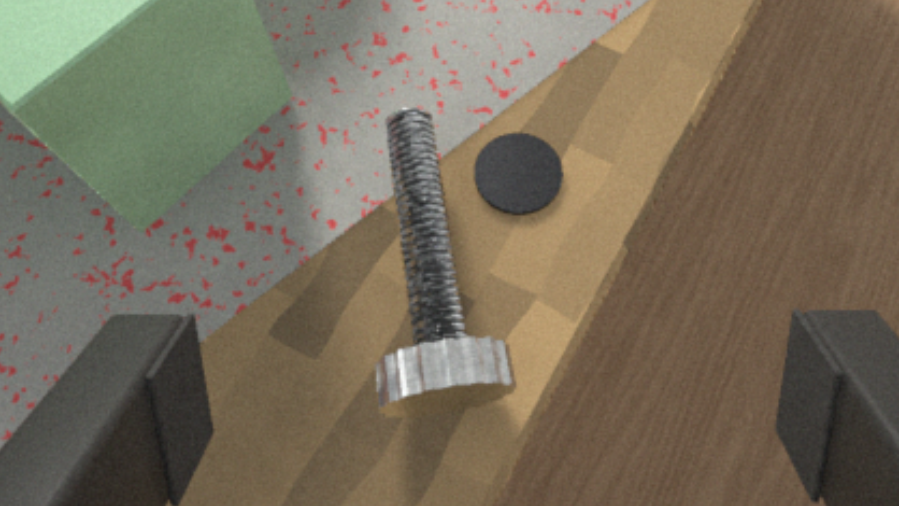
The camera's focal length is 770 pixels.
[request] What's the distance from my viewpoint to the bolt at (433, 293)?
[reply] 6.5 in.
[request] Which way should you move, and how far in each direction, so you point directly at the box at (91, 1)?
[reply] 3.1 in to the left / 2.0 in up.
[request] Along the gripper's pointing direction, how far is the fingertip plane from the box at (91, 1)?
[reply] 1.9 in.
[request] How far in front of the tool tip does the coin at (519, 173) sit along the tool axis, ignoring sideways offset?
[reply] 3.2 in.
